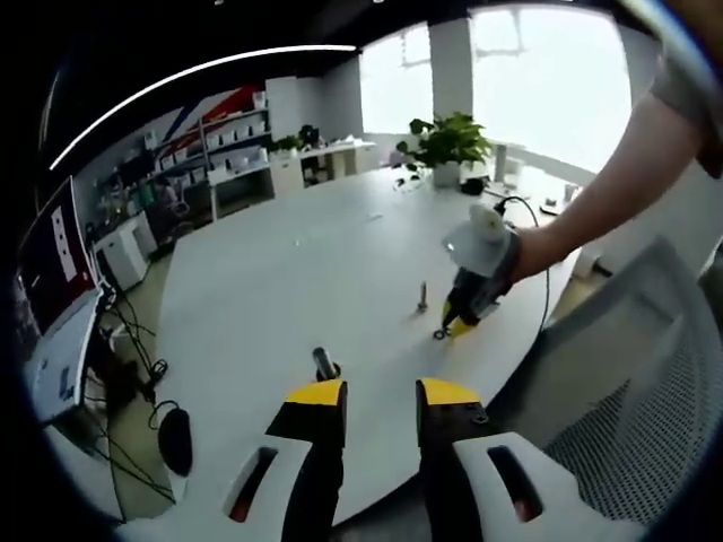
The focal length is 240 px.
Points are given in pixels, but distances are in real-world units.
spatial distance pixel (565, 390) to pixel (297, 338) = 17.1in.
pixel (297, 338)-pixel (494, 106) closer to camera = Pixel (297, 338).
distance pixel (379, 247) to pixel (175, 213) = 171.9in.
depth reading for pixel (489, 339) = 13.5in.
pixel (565, 390) depth estimate = 9.5in.
depth order pixel (529, 365) vs pixel (175, 213) - farther = Pixel (175, 213).
estimated depth of pixel (379, 247) = 23.3in.
